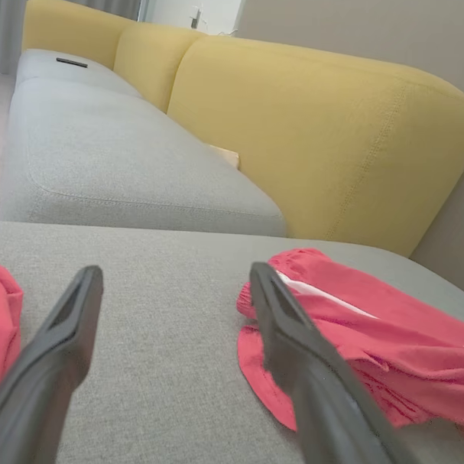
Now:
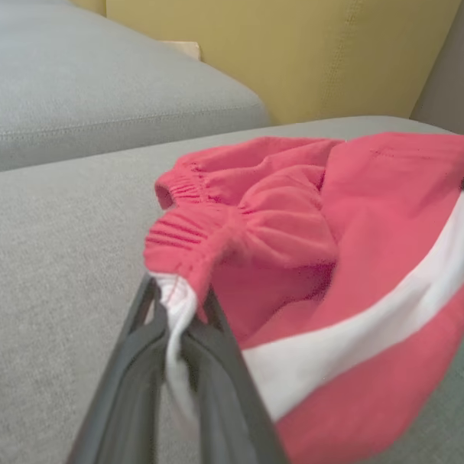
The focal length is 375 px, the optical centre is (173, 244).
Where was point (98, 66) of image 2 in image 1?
[153, 157]
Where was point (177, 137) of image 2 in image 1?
[204, 227]
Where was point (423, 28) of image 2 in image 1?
[428, 185]
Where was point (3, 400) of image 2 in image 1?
hidden
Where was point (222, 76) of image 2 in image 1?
[252, 186]
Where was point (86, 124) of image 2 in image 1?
[134, 202]
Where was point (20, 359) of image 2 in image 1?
hidden
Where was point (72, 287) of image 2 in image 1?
[108, 320]
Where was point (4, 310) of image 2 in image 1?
hidden
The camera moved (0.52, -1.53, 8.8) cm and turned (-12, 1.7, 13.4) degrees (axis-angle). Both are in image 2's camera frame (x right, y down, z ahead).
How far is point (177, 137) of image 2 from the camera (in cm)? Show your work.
Same point in image 1: (204, 227)
Lens distortion: small
Corrected for the turn = (204, 227) rotated by (12, -1.7, -13.4) degrees = (179, 141)
Parallax in y = 141 − 137 = 4 px, too small to triangulate
Depth ≈ 59.7 cm
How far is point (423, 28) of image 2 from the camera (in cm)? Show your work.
Same point in image 1: (428, 185)
Lens distortion: too large to triangulate
Depth ≈ 64.3 cm
